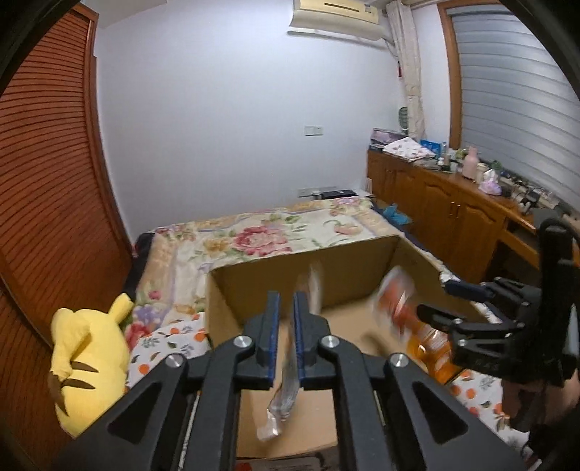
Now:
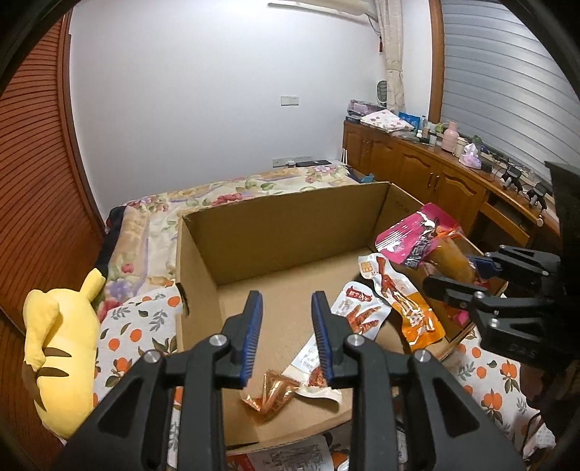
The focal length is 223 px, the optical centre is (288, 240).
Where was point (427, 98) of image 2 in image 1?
[447, 123]
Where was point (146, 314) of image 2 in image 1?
[174, 346]
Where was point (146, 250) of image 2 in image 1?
[173, 279]
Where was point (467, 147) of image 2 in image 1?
[486, 173]
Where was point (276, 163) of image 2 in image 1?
[302, 193]
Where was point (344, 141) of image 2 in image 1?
[368, 170]
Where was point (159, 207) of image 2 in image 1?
[186, 236]
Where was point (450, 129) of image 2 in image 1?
[470, 156]
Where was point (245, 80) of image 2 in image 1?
[270, 110]
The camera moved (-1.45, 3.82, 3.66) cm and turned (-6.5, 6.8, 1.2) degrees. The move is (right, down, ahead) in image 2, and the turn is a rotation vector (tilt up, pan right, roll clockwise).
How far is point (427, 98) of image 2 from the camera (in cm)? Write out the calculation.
Same point in image 1: (447, 123)
Lens distortion: too large to triangulate
Depth ~ 135.4 cm
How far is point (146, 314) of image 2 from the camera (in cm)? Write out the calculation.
Same point in image 1: (174, 346)
Lens distortion: too large to triangulate
Depth ~ 26.5 cm
